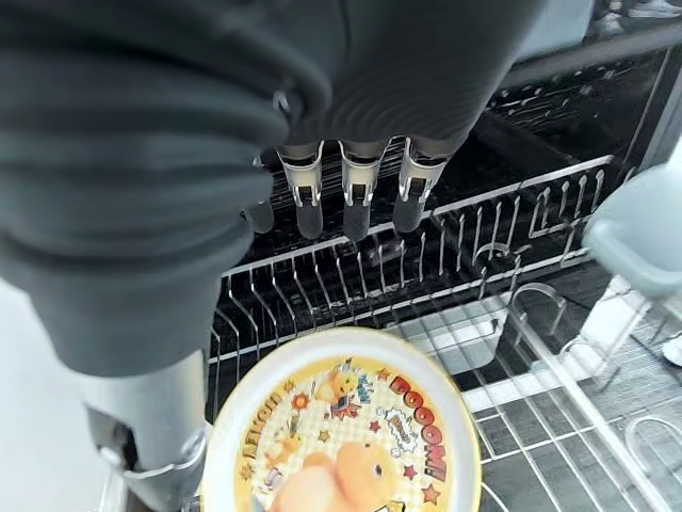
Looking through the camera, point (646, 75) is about 0.248 metres away.
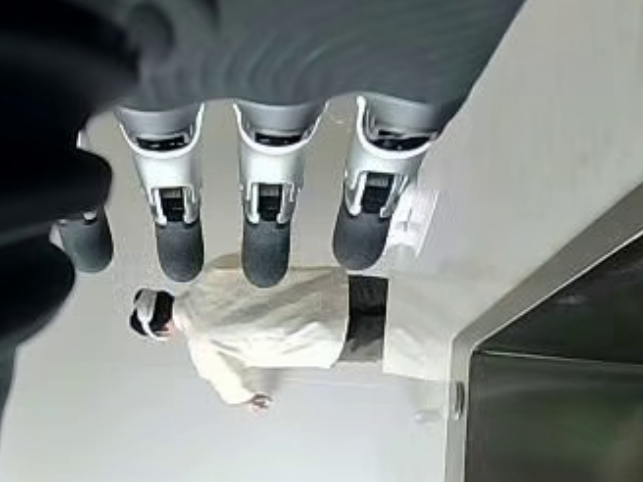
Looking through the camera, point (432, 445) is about 0.639 metres away.
